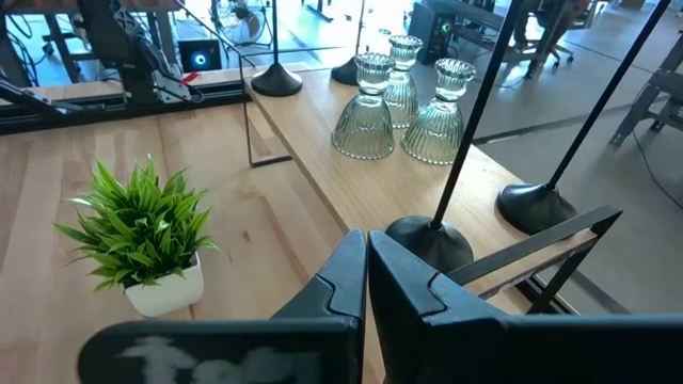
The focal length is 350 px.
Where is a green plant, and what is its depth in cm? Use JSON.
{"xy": [139, 236], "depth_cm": 28.3}
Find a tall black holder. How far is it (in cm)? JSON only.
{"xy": [531, 206], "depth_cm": 28.9}
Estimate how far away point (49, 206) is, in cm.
45.6
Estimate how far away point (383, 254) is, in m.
0.087
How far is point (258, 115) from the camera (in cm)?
69.8
